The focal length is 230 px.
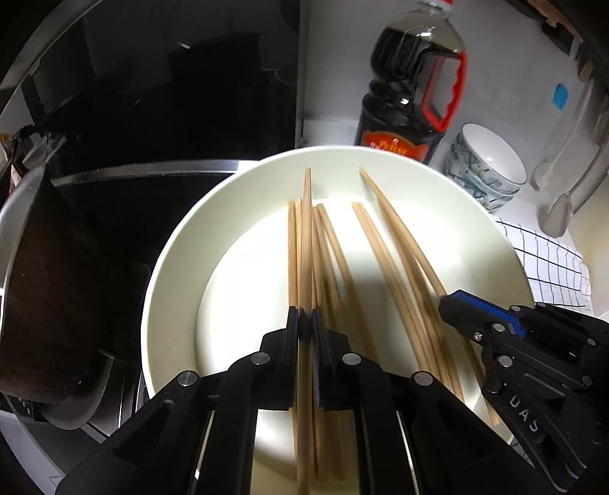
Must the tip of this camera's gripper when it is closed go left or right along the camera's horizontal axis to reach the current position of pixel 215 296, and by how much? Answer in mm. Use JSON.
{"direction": "left", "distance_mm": 70}

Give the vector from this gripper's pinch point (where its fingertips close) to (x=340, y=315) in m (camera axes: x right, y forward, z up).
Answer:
(0.027, 0.038, -0.011)

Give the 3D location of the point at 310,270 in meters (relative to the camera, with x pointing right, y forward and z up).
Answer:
(0.005, 0.178, -0.012)

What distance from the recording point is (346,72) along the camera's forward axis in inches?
9.17

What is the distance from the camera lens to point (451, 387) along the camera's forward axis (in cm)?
13.6

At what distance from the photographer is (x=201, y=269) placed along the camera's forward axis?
167 millimetres

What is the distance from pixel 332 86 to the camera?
0.254 metres

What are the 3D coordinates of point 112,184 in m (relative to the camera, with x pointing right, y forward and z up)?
(-0.320, 0.277, 0.116)

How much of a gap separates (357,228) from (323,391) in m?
0.166

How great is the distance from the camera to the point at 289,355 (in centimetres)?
8.1

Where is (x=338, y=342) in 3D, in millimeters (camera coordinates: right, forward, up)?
(14, 91, -36)

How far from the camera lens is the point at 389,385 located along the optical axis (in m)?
0.068

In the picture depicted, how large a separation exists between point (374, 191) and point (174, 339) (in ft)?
0.672

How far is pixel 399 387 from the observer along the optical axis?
0.067 m

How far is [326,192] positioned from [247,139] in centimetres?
12.2

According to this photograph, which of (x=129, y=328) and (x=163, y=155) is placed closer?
(x=129, y=328)

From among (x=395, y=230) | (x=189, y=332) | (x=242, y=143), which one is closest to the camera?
(x=189, y=332)

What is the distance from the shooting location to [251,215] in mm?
197

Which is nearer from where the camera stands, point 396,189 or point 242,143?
point 396,189

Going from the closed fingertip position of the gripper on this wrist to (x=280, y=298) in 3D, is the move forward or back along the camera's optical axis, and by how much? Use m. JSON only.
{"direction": "forward", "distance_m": 0.047}

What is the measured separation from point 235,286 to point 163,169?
236 mm

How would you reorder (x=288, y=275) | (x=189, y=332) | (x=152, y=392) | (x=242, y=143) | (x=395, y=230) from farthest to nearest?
(x=242, y=143) > (x=395, y=230) > (x=288, y=275) > (x=189, y=332) > (x=152, y=392)

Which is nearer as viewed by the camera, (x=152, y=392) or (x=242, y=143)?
(x=152, y=392)

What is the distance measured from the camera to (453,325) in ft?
0.385

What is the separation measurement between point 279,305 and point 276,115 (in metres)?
0.196

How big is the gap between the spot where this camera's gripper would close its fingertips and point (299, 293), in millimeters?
39

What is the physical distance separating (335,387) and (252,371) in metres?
0.028
